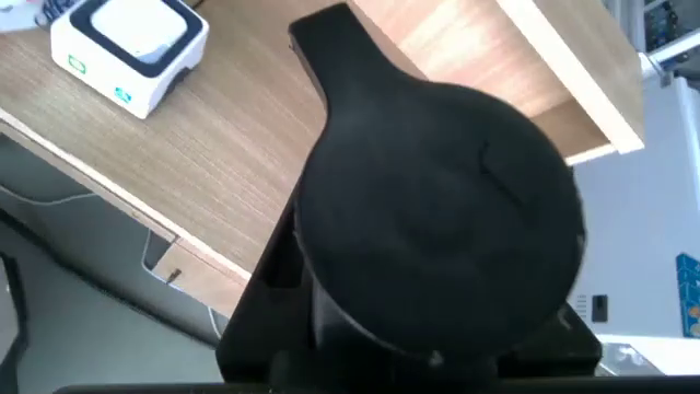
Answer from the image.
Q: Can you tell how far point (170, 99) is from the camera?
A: around 15.9 inches
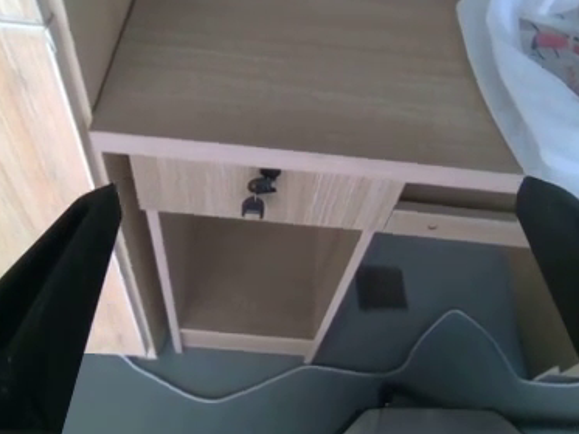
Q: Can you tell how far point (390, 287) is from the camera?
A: around 46.3 inches
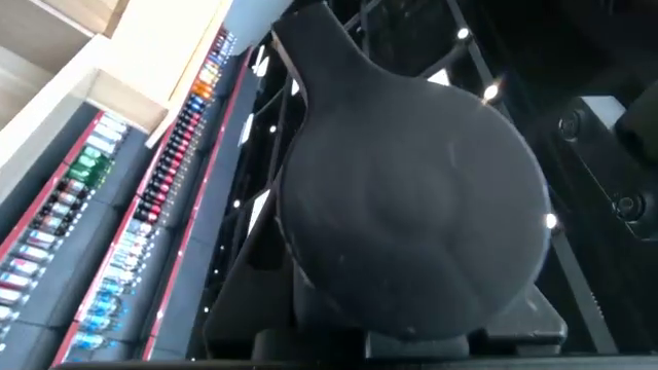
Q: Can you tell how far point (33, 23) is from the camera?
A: around 24.6 inches
